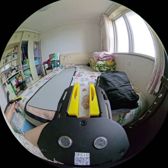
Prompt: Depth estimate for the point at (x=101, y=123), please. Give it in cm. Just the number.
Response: 4.3

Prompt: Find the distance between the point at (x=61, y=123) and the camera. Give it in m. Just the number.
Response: 0.043

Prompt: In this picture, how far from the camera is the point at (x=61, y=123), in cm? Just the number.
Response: 4.3

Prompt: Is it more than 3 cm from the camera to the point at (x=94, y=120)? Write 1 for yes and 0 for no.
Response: 1

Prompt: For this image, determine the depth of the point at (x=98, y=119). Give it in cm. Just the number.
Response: 4.7

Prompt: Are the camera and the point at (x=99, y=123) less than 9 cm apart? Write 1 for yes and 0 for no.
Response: 1

